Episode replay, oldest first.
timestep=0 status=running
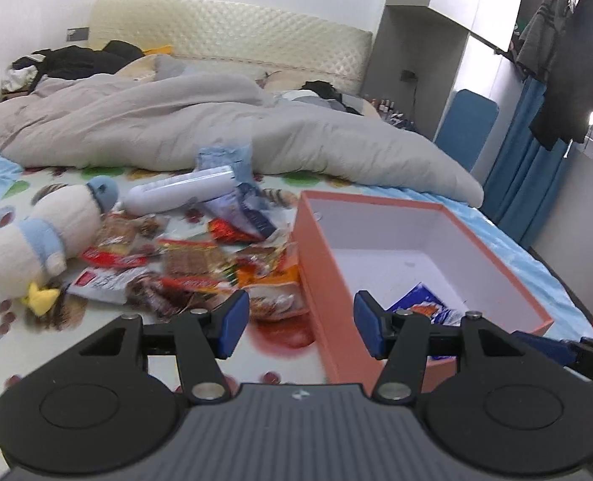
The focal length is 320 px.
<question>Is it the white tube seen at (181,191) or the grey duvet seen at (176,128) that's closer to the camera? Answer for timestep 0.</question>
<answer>The white tube.</answer>
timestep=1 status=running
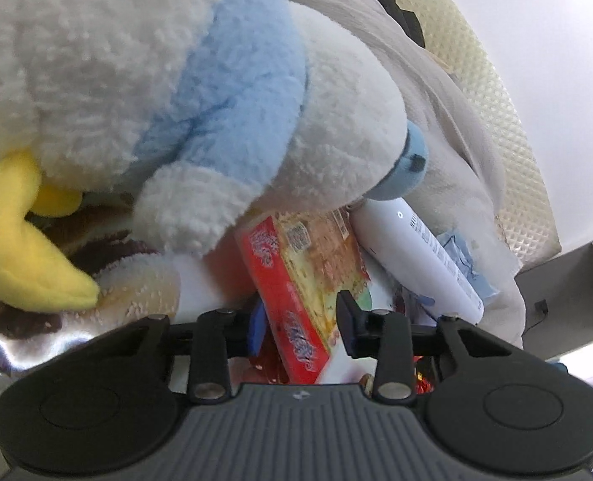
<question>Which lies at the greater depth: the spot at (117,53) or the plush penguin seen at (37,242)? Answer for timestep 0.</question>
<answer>The spot at (117,53).</answer>
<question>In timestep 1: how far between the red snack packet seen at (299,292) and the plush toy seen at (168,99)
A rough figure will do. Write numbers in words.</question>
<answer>Six inches.</answer>
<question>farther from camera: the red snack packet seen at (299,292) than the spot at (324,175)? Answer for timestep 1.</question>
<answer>Yes.</answer>
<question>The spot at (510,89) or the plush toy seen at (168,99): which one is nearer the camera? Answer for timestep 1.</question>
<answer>The plush toy seen at (168,99).</answer>
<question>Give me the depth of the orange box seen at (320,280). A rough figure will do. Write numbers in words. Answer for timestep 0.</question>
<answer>Sixteen inches.</answer>
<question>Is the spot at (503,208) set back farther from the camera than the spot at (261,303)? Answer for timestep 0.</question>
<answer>Yes.</answer>
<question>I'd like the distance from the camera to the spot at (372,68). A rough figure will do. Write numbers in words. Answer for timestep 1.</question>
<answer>Five inches.</answer>
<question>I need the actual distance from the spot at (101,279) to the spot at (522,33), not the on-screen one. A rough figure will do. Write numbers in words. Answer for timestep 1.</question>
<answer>Seventy-nine inches.</answer>
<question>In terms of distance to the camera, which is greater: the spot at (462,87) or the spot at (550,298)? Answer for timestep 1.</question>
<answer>The spot at (550,298).</answer>
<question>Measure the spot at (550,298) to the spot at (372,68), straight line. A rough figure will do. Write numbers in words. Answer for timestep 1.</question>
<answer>Eighty-eight inches.</answer>
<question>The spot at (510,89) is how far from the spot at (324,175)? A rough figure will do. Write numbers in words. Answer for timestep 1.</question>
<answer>Seventy-one inches.</answer>
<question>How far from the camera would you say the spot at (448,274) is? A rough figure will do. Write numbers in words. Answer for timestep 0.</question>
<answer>Twenty-two inches.</answer>
